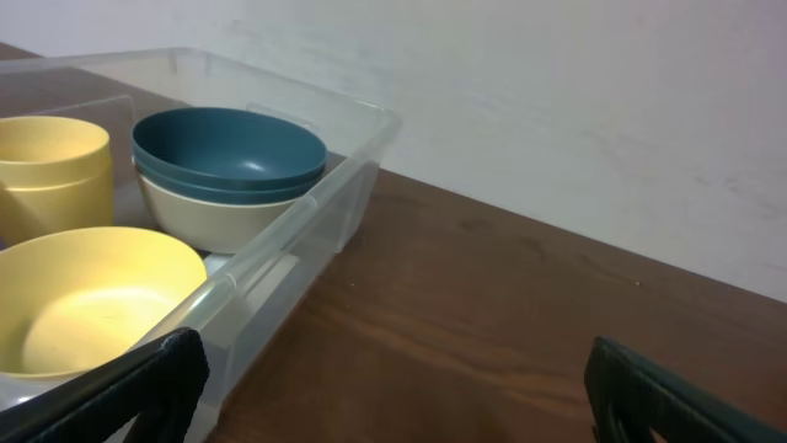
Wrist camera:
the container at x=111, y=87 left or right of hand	Left
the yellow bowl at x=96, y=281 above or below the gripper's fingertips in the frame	Above
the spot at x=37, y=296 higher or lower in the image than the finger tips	Higher
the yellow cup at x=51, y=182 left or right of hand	Left
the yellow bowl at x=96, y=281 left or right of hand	Left
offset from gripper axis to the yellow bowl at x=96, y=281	196 millimeters left, 75 millimeters down
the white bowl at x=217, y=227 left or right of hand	Left
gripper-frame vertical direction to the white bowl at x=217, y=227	Down
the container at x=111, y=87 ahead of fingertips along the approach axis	307 millimeters
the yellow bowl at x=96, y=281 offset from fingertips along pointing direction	149 millimeters
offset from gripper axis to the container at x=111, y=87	258 millimeters left, 31 millimeters up
